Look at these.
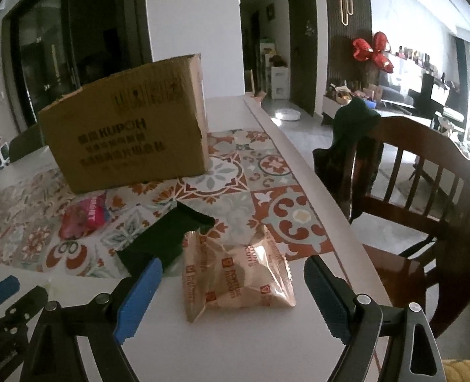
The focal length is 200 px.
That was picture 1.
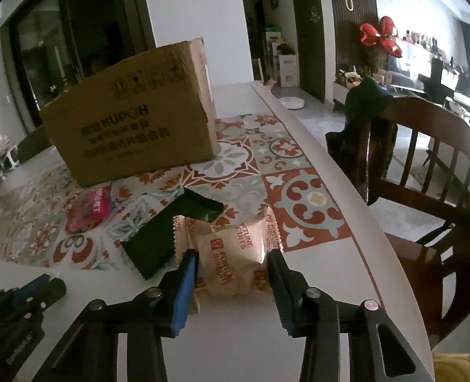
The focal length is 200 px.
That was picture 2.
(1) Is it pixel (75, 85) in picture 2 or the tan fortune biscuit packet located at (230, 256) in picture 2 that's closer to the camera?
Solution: tan fortune biscuit packet located at (230, 256) in picture 2
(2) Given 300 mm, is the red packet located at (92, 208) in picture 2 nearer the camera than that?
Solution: Yes
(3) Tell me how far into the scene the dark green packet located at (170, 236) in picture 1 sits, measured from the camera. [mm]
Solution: 177
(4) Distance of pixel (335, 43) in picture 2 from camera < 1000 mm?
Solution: No
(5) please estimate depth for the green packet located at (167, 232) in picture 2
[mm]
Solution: 163
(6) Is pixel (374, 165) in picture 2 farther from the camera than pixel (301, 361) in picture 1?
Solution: Yes
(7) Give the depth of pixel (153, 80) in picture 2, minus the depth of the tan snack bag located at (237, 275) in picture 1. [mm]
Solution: 57
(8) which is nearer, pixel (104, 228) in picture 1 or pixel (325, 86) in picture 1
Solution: pixel (104, 228) in picture 1
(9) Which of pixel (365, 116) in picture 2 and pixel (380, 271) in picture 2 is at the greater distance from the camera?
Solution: pixel (365, 116) in picture 2
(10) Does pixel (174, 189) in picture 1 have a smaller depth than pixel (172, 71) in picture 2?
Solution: No
